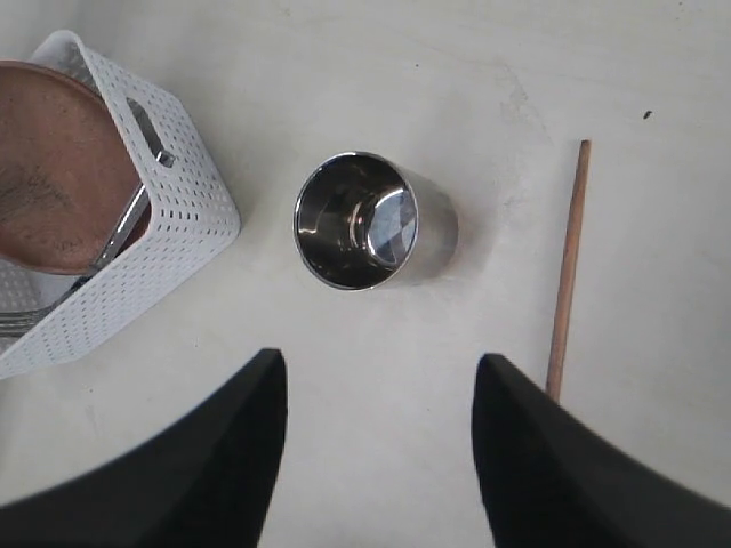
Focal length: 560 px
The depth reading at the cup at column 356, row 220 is 322 mm.
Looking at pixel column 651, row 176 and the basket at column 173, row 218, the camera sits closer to pixel column 651, row 176.
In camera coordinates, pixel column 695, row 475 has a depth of 276 mm.
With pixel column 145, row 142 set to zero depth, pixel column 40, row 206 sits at 63 mm.
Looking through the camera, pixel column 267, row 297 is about 381 mm away.
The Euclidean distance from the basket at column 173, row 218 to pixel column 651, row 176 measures 265 mm.
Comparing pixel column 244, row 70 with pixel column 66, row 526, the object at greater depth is pixel column 244, row 70.
